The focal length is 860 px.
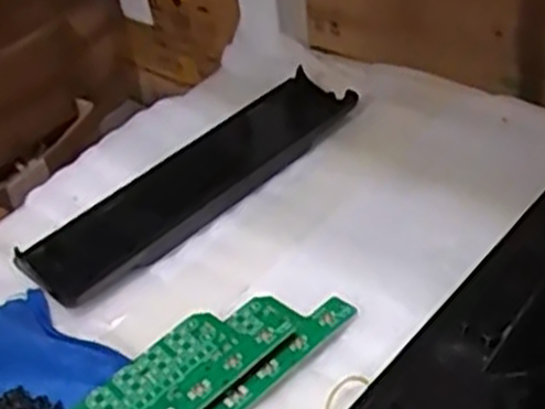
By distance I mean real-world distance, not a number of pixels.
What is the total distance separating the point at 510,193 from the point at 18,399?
301 mm

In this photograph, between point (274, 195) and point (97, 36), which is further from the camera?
point (97, 36)

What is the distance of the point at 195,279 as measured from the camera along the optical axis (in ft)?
1.671

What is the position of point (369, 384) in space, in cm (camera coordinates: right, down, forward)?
(4.8, 8.9, 42.9)

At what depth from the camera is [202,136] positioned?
0.611 m

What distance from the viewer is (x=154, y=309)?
1.638 feet

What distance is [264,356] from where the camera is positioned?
0.441 meters

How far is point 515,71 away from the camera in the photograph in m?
1.389

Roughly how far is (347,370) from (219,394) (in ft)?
0.217

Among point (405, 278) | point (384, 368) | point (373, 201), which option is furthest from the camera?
point (373, 201)

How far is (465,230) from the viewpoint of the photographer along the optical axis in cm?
50.2

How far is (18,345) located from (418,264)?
224 millimetres

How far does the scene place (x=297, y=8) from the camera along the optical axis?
0.683 meters

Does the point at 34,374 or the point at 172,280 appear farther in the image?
the point at 172,280

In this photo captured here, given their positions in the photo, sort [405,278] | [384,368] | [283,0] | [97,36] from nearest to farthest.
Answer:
[384,368], [405,278], [283,0], [97,36]

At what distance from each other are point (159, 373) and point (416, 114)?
0.908 ft

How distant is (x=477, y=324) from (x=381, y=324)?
50mm

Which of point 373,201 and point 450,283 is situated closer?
point 450,283

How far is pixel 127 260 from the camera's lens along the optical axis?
1.669ft

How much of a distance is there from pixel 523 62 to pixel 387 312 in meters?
1.003

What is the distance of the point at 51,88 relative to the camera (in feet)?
5.529

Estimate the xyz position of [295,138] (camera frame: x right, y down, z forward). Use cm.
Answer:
(1.6, -4.6, 59.6)

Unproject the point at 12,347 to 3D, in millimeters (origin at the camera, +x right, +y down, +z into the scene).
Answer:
(-139, 77, 469)
